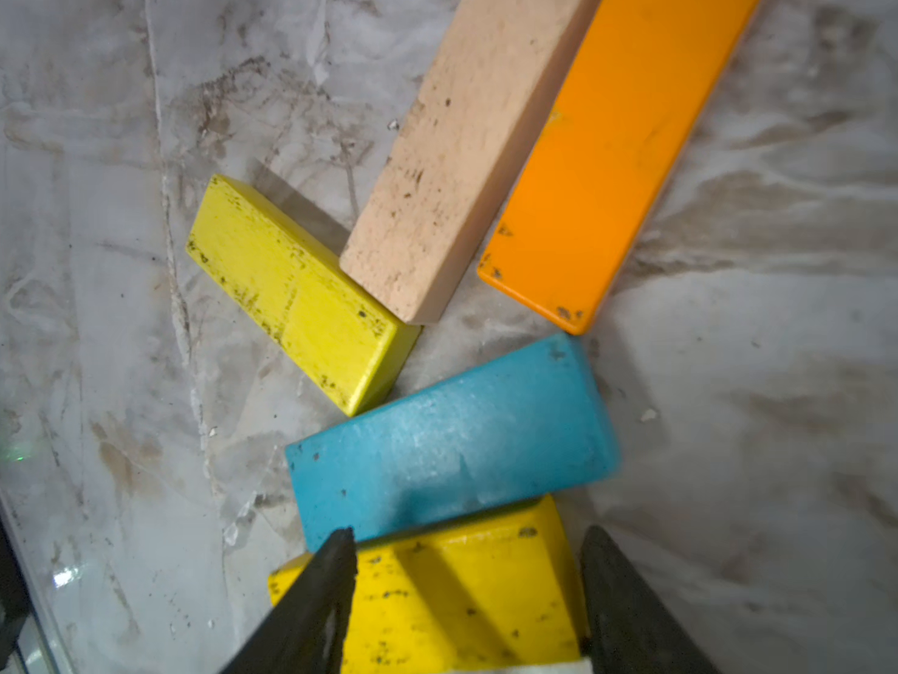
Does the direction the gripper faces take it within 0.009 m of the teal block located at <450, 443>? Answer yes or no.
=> No.
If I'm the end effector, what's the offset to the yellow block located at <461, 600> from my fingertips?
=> Left by 0.002 m, down by 0.006 m, back by 0.007 m.
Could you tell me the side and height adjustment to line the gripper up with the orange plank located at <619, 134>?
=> Right by 0.030 m, up by 0.082 m.
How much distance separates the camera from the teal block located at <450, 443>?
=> Approximately 0.097 m.
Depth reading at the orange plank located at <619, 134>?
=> Approximately 0.084 m.
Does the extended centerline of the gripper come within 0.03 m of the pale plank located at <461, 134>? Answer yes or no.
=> No.
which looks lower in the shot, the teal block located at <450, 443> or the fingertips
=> The fingertips.
